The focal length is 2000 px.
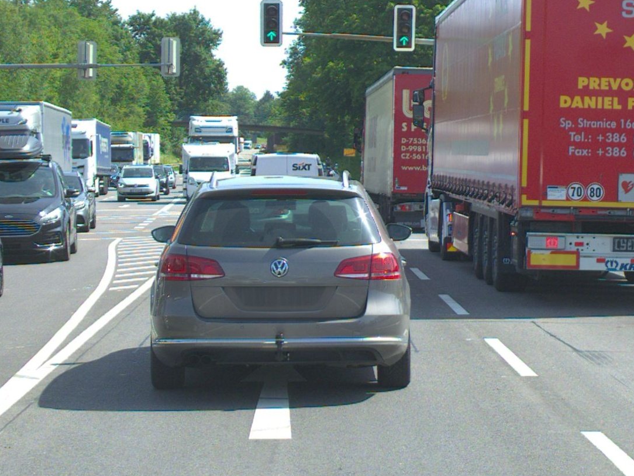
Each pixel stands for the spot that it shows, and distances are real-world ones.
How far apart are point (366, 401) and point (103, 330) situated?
595 centimetres

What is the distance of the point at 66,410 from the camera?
502 inches

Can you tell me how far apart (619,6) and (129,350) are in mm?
6984

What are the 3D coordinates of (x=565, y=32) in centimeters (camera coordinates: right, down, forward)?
(259, -212, 2085)

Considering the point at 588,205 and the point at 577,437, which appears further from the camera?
the point at 588,205

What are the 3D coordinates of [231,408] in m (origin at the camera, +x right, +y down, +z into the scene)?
(-0.54, 1.08, 12.82)

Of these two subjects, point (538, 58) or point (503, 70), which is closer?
point (538, 58)

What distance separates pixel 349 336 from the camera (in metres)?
12.4

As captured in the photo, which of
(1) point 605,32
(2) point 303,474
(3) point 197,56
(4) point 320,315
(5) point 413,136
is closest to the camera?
(2) point 303,474

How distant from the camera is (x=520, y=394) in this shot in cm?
1367

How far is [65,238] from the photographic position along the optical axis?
33.2 m

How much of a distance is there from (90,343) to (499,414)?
583 cm

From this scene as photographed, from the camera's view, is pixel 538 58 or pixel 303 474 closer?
pixel 303 474

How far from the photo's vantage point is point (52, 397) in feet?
44.3

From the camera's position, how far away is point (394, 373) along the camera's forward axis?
42.3 ft

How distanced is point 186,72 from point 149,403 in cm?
5663

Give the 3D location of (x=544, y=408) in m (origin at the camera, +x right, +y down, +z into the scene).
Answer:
(1.45, 1.08, 12.84)

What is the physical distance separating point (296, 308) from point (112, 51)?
191 ft

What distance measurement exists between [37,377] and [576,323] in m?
7.38

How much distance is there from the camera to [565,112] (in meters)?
20.9

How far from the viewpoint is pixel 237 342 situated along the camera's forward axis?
1237 cm

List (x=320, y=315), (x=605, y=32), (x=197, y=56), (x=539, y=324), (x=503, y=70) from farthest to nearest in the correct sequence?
1. (x=197, y=56)
2. (x=503, y=70)
3. (x=605, y=32)
4. (x=539, y=324)
5. (x=320, y=315)

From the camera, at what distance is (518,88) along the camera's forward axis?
76.4 ft
